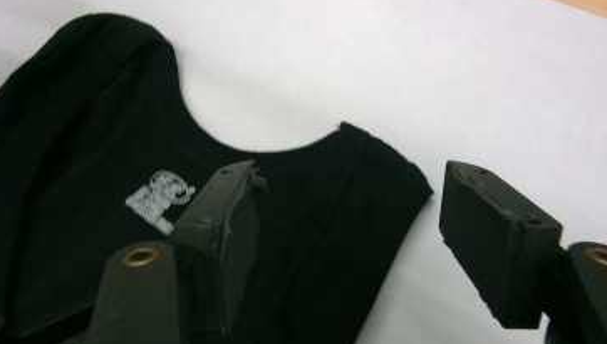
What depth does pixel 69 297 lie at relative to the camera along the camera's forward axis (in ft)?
0.501

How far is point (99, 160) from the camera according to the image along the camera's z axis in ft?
0.598

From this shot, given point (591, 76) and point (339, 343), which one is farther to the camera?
point (591, 76)

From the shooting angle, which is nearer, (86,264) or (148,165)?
(86,264)

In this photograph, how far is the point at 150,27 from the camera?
21.3cm

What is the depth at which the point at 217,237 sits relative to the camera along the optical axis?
2.71 inches

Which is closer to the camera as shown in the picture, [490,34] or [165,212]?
[165,212]

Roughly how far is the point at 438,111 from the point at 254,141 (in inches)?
3.81

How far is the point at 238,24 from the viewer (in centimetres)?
22.1

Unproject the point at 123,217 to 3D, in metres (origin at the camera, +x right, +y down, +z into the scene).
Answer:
(-0.082, 0.021, 0.169)

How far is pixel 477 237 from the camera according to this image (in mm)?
82

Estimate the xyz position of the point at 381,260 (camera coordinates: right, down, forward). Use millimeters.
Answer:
(33, 37, 151)

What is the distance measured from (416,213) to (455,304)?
0.040m

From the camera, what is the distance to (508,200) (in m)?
0.077

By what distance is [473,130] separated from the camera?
0.594ft

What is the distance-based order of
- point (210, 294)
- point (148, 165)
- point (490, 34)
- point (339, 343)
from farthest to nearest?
point (490, 34) → point (148, 165) → point (339, 343) → point (210, 294)

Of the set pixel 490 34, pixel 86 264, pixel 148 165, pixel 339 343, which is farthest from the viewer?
pixel 490 34

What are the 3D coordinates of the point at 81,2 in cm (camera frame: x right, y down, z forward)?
(-14.2, -10.8, 23.6)

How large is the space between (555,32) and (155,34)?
234 millimetres

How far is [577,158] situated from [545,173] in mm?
20

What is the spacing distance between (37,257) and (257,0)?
0.182 meters

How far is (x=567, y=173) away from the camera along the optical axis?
0.169 meters

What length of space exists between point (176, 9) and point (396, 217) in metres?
0.186
